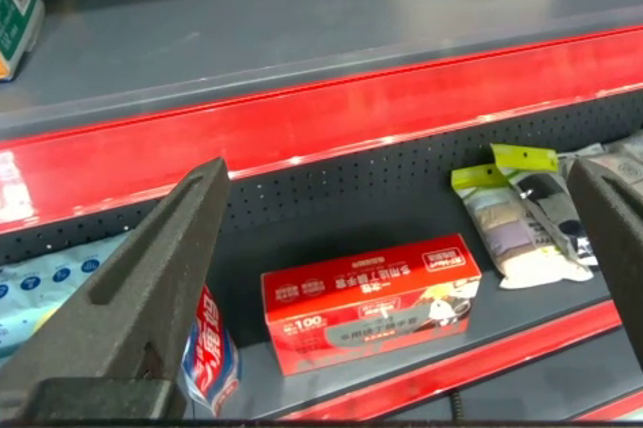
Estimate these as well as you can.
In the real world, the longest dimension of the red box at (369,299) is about 23.9 cm.
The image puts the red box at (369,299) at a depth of 47.4 cm.
